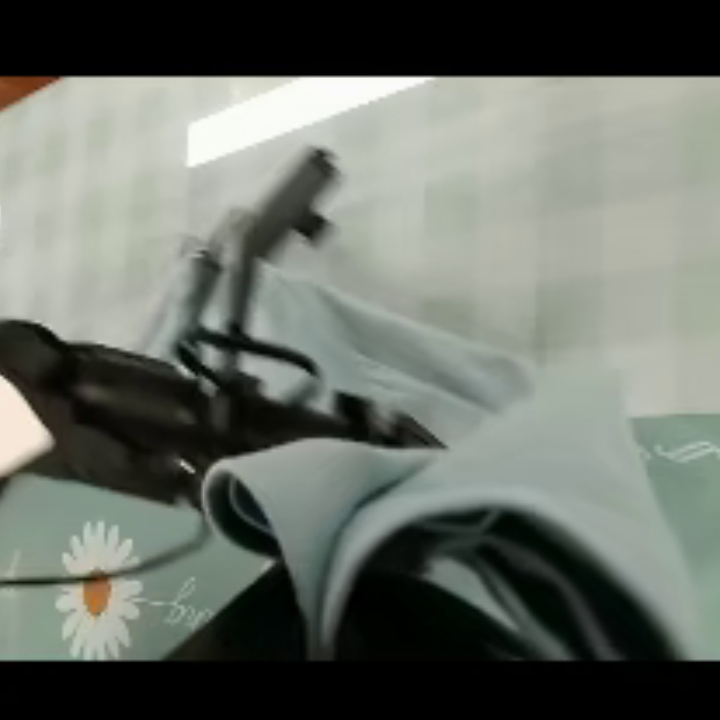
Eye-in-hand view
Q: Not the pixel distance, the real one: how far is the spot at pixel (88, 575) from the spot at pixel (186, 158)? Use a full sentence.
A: The spot at pixel (88, 575) and the spot at pixel (186, 158) are 36.6 centimetres apart.
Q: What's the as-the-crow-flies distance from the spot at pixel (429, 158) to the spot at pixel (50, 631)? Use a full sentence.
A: The distance of the spot at pixel (429, 158) from the spot at pixel (50, 631) is about 50.8 centimetres.
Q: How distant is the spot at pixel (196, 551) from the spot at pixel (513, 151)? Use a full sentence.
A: The distance of the spot at pixel (513, 151) from the spot at pixel (196, 551) is about 36.1 centimetres.
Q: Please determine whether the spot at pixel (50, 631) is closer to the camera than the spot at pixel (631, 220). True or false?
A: false
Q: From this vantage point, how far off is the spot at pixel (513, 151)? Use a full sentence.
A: The camera depth at the spot at pixel (513, 151) is 49.9 centimetres.
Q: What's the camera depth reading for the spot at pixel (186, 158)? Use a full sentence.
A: Looking through the camera, the spot at pixel (186, 158) is about 68.3 centimetres away.
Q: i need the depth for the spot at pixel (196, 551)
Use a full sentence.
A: The camera depth at the spot at pixel (196, 551) is 59.6 centimetres.
